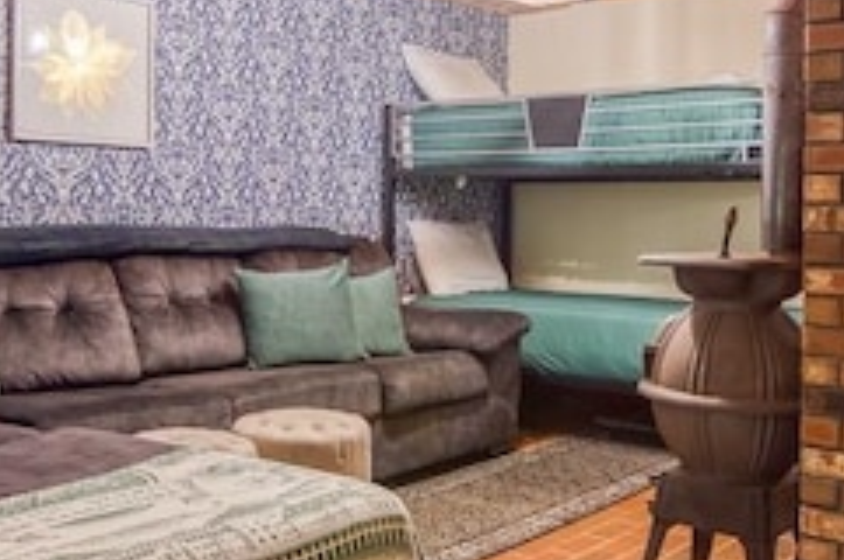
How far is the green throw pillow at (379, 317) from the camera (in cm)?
463.7
